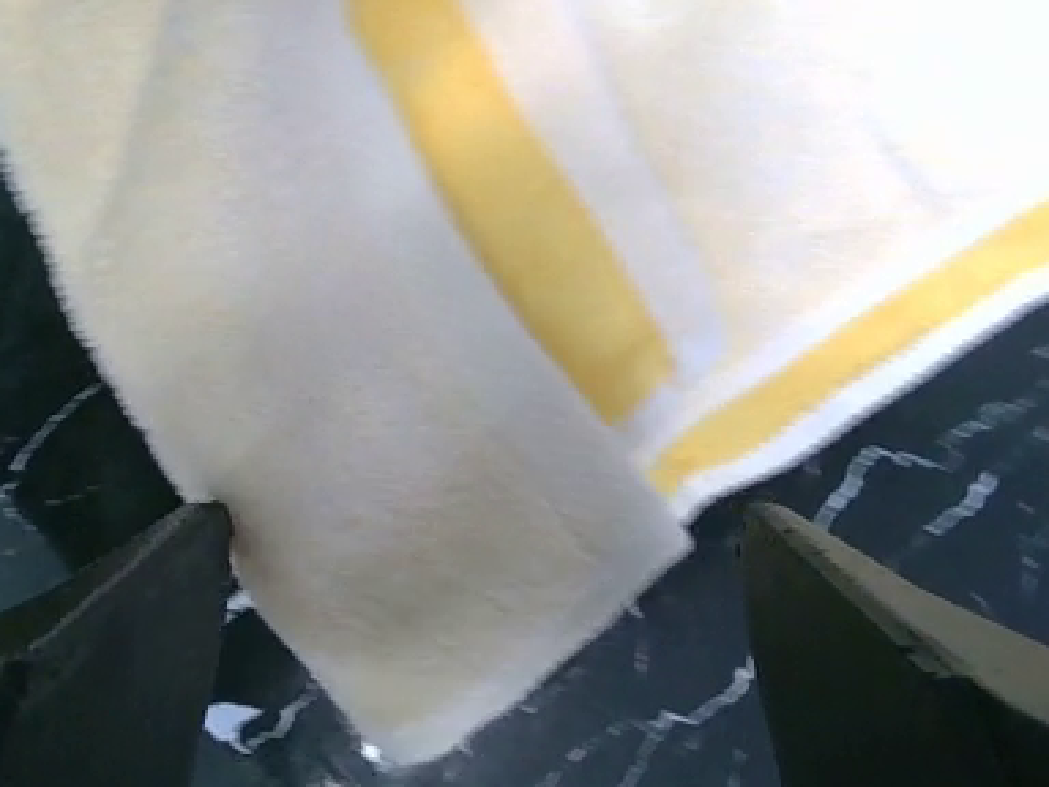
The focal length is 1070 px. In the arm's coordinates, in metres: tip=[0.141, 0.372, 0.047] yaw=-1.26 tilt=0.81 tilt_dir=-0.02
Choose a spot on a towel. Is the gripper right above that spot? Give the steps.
Towel: at (514, 135)
Going straight down, the gripper lands at: (463, 521)
Offset right in the image ≈ 0.013 m
Offset up in the image ≈ 0.057 m
Image right, in the arm's axes = (cos(yaw), sin(yaw)) = (cos(-1.26), sin(-1.26)) = (0.306, -0.952)
Image up, in the arm's axes = (-sin(yaw), cos(yaw)) = (0.952, 0.306)
Move = offset right · image right + offset up · image up = 0.013 · (0.306, -0.952) + 0.057 · (0.952, 0.306) = (0.058, 0.005) m
New position = tip + move = (0.141, 0.372) + (0.058, 0.005) = (0.199, 0.377) m
Distance to move = √(0.058² + 0.005²) = 0.058 m
Lined up (within 0.02 m)? 0.058 ≥ 0.02, so no
